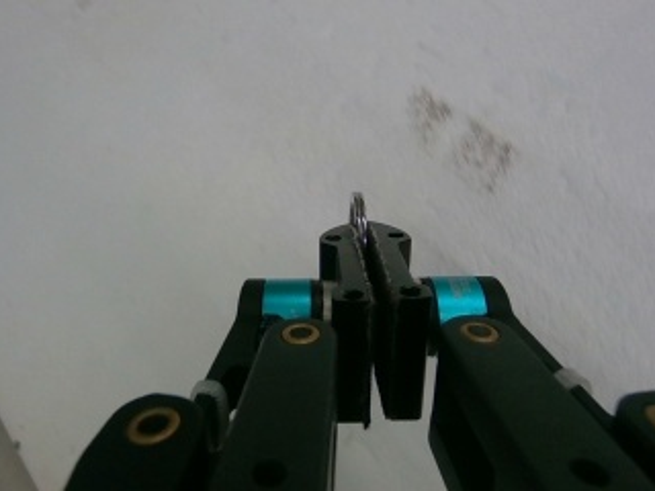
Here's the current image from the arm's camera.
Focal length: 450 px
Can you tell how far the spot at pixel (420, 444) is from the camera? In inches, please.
5.6 in
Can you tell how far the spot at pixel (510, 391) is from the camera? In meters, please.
0.057 m
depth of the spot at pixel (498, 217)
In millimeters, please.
161 mm
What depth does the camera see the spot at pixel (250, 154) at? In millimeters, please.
196 mm
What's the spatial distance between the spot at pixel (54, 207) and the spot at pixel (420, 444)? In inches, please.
7.7 in
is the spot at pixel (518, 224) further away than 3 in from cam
yep
